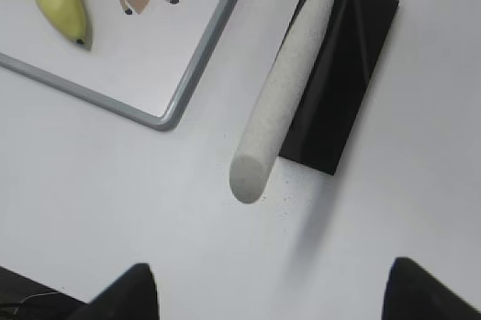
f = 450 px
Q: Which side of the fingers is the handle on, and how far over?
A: 0.004 m right to line up with the handle.
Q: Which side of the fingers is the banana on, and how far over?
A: 0.156 m left to line up with the banana.
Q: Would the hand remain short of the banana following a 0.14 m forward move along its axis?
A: yes
